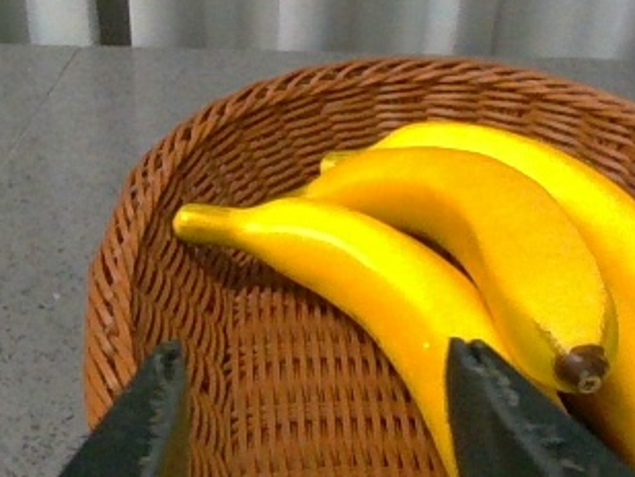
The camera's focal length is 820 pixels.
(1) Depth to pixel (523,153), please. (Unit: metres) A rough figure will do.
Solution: roughly 0.39 m
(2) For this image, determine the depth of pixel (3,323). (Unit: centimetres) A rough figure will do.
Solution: roughly 34 cm
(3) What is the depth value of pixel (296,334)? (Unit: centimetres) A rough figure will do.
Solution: roughly 34 cm
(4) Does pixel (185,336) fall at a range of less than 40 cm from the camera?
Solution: yes
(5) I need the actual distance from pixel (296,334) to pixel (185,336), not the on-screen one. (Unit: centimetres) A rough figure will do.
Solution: roughly 5 cm
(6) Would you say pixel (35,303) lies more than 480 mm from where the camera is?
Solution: no
